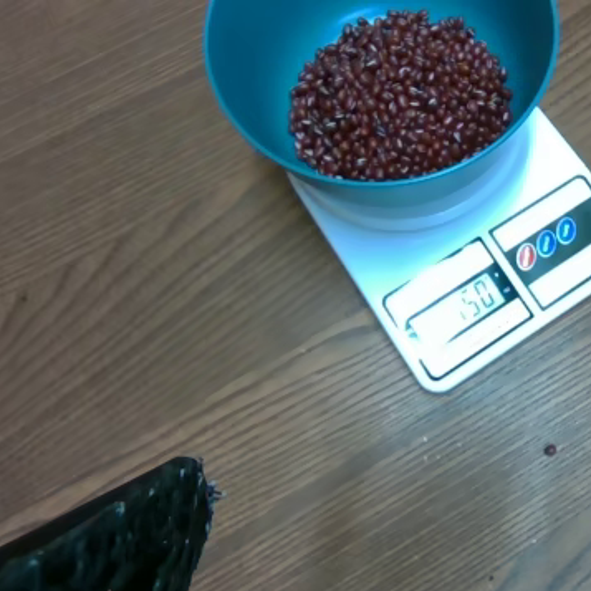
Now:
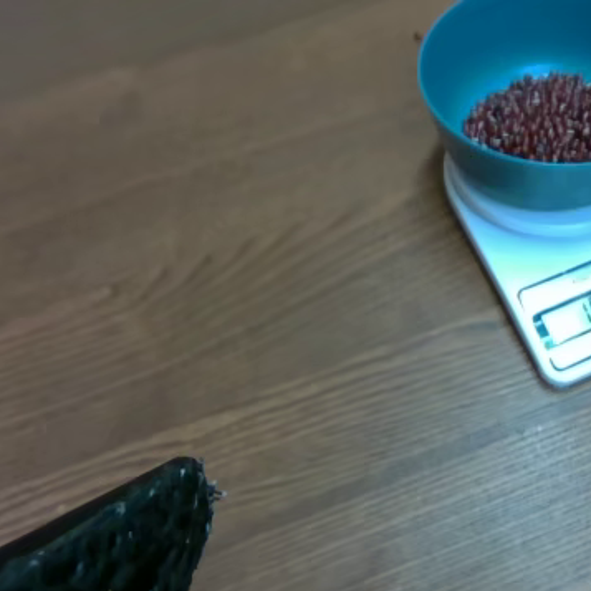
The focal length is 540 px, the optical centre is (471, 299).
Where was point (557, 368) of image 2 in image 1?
[433, 377]
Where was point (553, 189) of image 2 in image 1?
[395, 198]
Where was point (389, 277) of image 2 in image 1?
[242, 290]
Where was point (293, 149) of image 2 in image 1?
[97, 136]
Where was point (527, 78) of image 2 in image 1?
[361, 24]
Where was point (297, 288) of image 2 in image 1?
[138, 320]
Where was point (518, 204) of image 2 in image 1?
[364, 206]
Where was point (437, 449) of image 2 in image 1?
[324, 478]
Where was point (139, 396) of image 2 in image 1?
out of view
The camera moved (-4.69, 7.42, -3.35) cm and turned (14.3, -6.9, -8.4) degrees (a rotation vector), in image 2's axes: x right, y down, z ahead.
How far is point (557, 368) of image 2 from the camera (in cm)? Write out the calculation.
Same point in image 1: (433, 377)
Lens distortion: small
Without the rotation = (433, 377) rotated by (-14.3, 6.9, 8.4) degrees = (476, 520)
Disparity in y = 520 - 368 = 152 px
Pixels from centre = 520 - 299 = 221 px
Depth = (focal length × move down - pixels from centre × move ahead) / disparity = (540 × 7.42 - 221 × (-3.35)) / 152 = (4006.8 - (-740.35)) / 152 = 4747.15 / 152 = 31.2 cm
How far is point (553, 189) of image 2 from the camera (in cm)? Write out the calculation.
Same point in image 1: (395, 198)
Lens distortion: small
Without the rotation = (395, 198) rotated by (-14.3, 6.9, 8.4) degrees = (467, 329)
Disparity in y = 329 - 189 = 140 px
Pixels from centre = 329 - 299 = 30 px
Depth = (focal length × move down - pixels from centre × move ahead) / disparity = (540 × 7.42 - 30 × (-3.35)) / 140 = (4006.8 - (-100.5)) / 140 = 4107.3 / 140 = 29.3 cm
